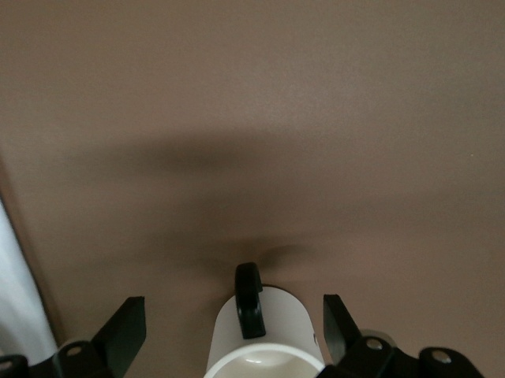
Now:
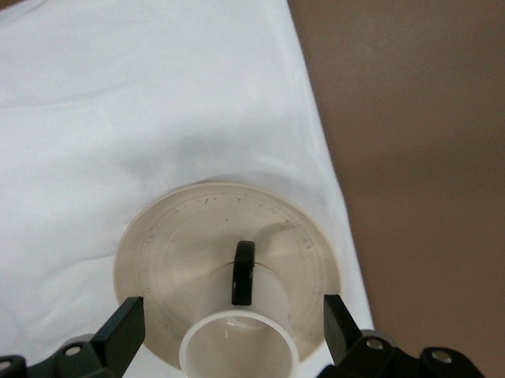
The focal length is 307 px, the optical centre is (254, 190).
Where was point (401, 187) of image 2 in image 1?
[107, 300]
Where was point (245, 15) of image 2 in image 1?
out of view
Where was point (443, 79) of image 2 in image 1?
[139, 198]
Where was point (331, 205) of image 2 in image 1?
[26, 312]
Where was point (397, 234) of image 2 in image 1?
hidden
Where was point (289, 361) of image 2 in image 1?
out of view
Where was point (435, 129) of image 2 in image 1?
[137, 246]
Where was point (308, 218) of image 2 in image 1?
out of view
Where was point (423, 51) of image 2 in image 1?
[115, 169]
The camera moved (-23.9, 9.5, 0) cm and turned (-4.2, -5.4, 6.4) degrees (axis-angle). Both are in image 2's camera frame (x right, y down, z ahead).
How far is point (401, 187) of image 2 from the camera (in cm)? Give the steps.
Match in image 1: (107, 300)
Lens distortion: small
With the camera's turn undone = (107, 300) rotated by (4.2, 5.4, -6.4) degrees = (155, 285)
Parallax in x = 155 - 401 = -246 px
Pixels from centre = 155 - 254 = -99 px
Depth = (focal length * move right - pixels from centre * move ahead) / parallax = (307 * (-23.9) - (-99) * 0) / (-246) = (-7337.3 - 0) / (-246) = -7337.3 / (-246) = 29.8 cm
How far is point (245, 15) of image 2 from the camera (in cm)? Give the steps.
Match in image 1: out of view, so can't triangulate
Depth by eye ~ 25.5 cm
